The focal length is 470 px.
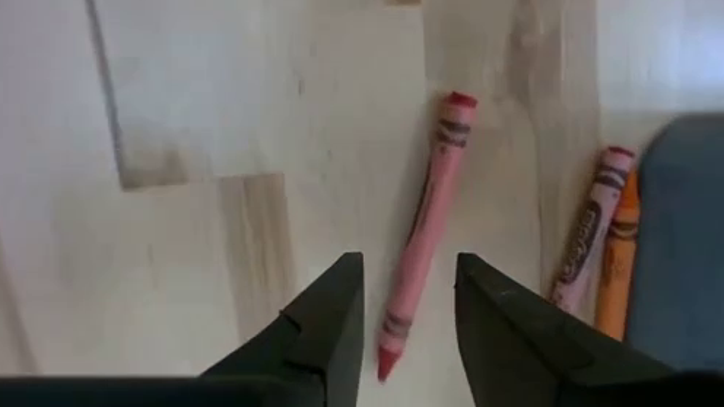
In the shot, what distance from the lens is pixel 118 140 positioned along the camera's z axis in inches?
4.98

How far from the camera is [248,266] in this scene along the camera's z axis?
0.458 feet

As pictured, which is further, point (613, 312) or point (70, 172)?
point (613, 312)

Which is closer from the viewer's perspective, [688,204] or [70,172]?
[70,172]

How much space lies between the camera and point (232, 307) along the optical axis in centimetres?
14.1

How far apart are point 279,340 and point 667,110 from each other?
152 mm

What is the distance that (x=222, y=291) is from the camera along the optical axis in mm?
140

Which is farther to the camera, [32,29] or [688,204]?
[688,204]

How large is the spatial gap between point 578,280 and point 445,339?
4.9cm

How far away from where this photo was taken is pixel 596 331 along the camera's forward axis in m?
0.069

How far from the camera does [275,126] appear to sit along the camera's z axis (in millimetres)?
133

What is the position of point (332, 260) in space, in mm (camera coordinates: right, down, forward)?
(-9, 17, 144)

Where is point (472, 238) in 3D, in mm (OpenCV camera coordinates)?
(35, 11, 151)

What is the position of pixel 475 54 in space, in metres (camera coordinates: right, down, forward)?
(0.033, -0.044, 0.139)

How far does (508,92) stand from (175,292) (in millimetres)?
115

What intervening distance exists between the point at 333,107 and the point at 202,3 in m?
0.043

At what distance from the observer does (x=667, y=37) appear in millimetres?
149

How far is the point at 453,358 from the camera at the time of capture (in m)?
0.159

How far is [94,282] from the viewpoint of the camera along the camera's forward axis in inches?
5.22

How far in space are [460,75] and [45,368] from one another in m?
0.145

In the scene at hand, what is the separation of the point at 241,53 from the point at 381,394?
0.114 meters
